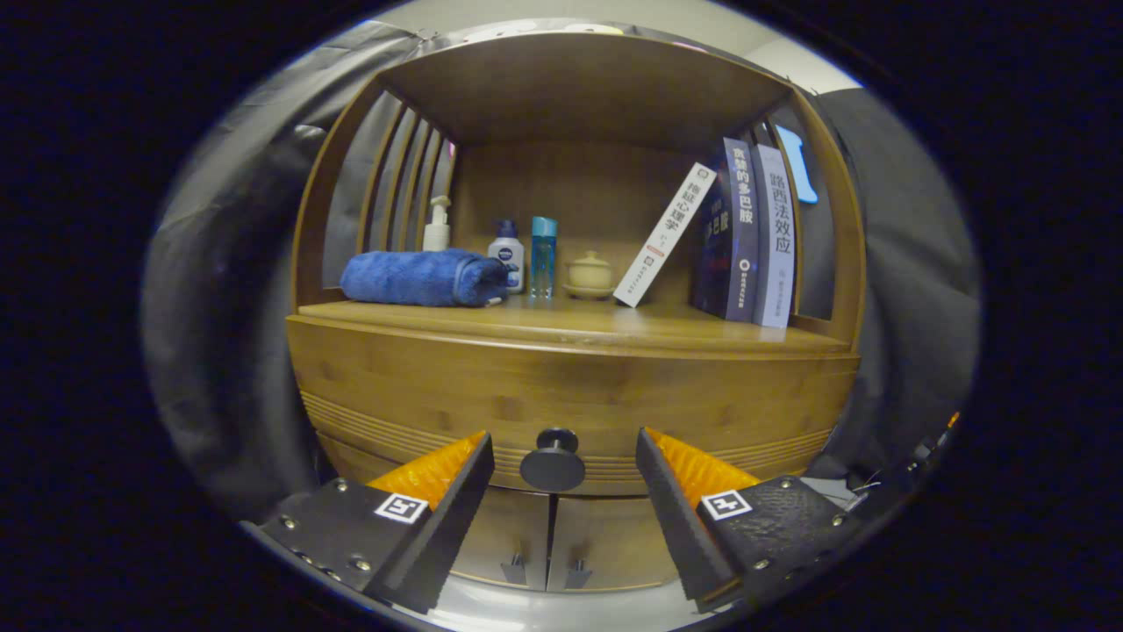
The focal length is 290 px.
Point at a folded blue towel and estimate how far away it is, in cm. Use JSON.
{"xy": [422, 277], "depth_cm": 24.0}
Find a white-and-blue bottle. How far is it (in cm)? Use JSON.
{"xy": [509, 254], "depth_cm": 44.4}
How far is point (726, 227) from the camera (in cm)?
28.5
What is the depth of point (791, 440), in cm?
19.3
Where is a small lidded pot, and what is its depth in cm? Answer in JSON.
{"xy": [590, 274], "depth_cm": 40.8}
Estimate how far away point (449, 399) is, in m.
0.188
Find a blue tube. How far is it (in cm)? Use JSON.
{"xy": [543, 256], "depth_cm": 43.4}
